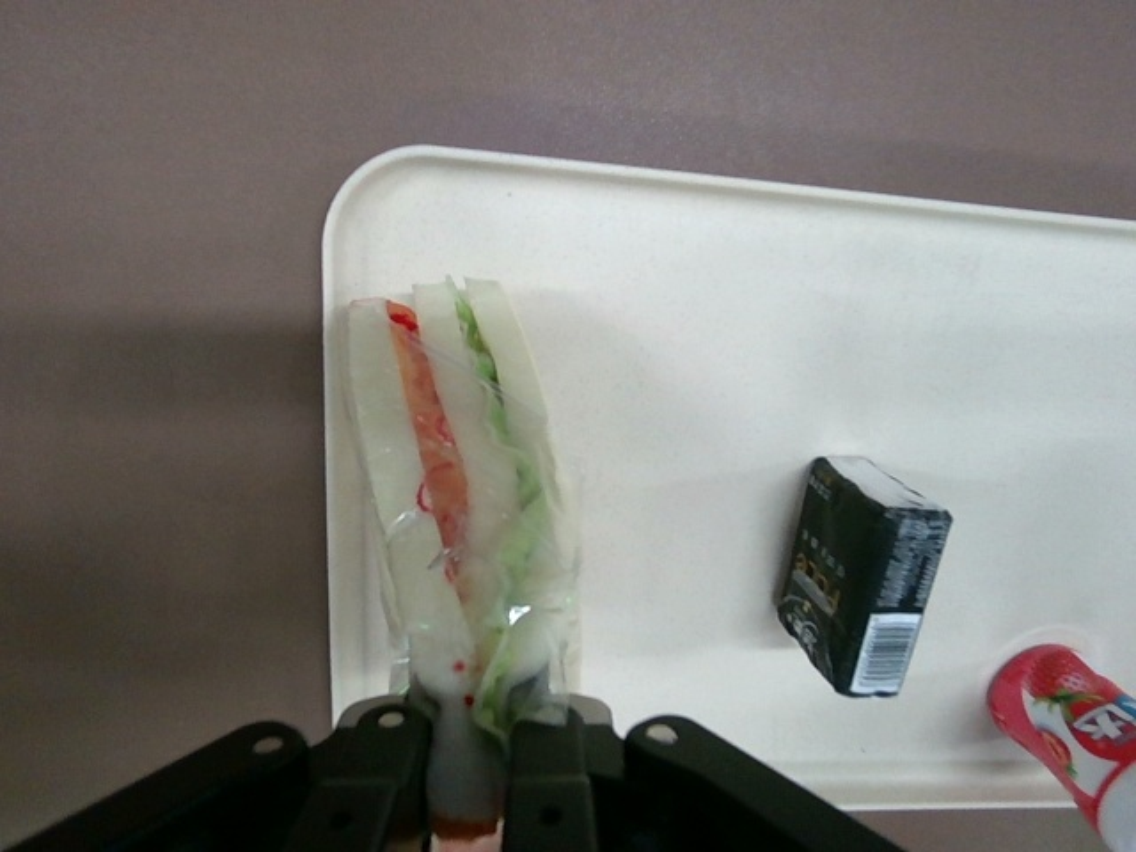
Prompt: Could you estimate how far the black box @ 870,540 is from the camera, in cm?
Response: Roughly 23.0 cm

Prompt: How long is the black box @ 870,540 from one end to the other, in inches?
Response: Roughly 3.0 in

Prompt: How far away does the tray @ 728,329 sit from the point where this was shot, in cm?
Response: Roughly 25.2 cm

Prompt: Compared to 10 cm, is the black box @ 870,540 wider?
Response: No

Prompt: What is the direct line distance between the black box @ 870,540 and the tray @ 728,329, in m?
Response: Roughly 0.088 m

